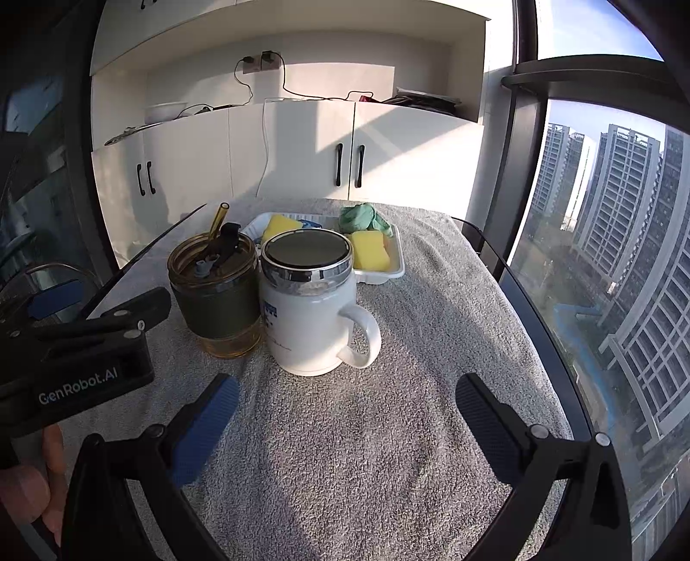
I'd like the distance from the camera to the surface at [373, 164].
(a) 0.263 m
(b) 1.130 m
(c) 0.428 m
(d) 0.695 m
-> d
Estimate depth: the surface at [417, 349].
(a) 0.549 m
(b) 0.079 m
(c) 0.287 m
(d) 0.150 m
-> c
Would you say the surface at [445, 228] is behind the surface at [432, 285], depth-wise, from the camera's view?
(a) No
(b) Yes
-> b
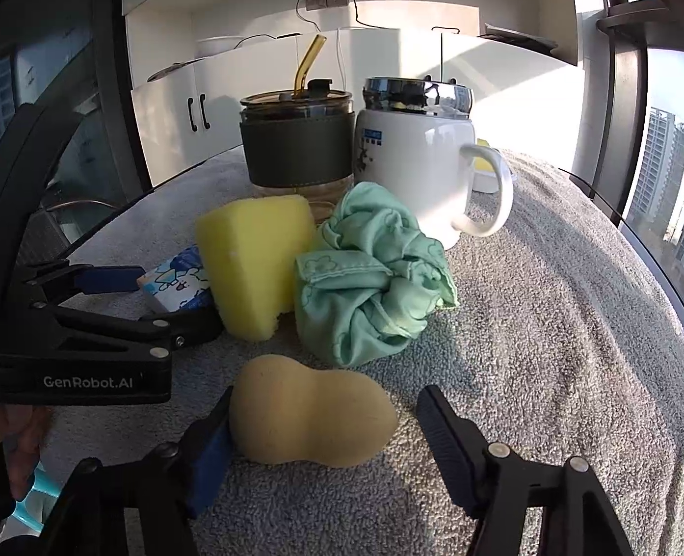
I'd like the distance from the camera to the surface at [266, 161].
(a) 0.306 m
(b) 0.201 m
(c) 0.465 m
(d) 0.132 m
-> b
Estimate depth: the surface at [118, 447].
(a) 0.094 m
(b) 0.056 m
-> a
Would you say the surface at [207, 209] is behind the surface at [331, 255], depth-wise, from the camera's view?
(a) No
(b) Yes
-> b
